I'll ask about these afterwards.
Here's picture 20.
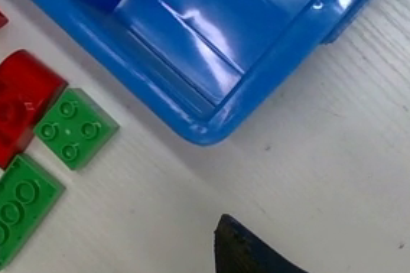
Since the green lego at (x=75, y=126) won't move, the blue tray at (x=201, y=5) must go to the left in the image to meet it.
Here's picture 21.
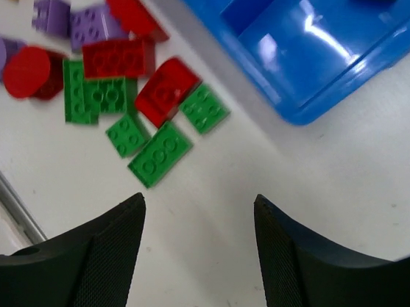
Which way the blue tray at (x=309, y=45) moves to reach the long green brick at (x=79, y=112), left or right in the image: left.
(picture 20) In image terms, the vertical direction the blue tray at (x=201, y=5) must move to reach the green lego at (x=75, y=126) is down.
